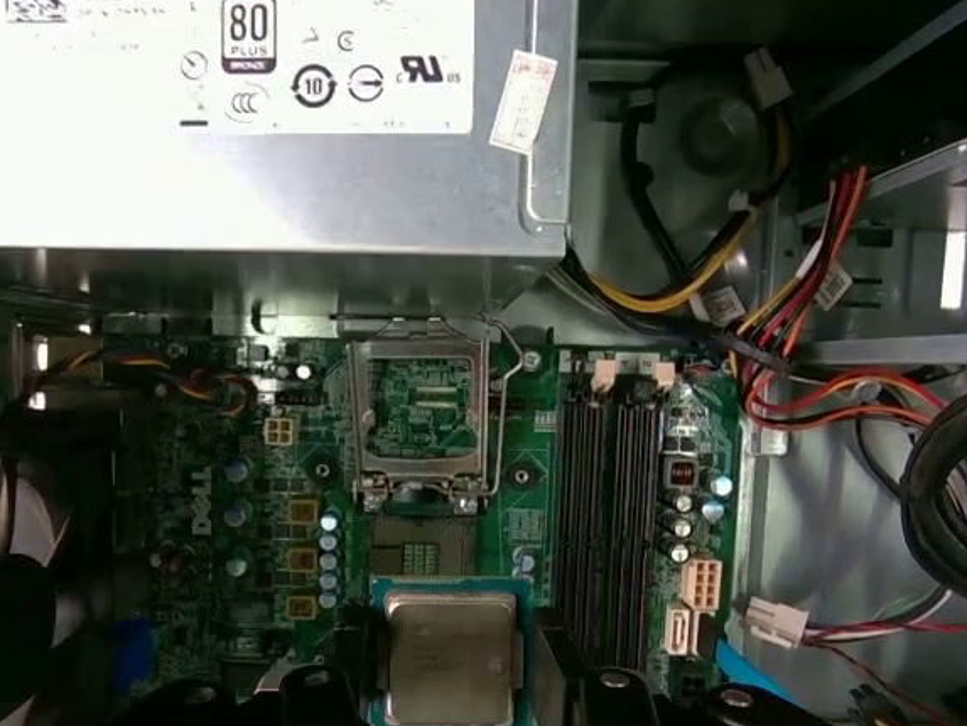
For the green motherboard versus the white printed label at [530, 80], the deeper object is the green motherboard.
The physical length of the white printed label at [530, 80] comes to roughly 1.5 centimetres.
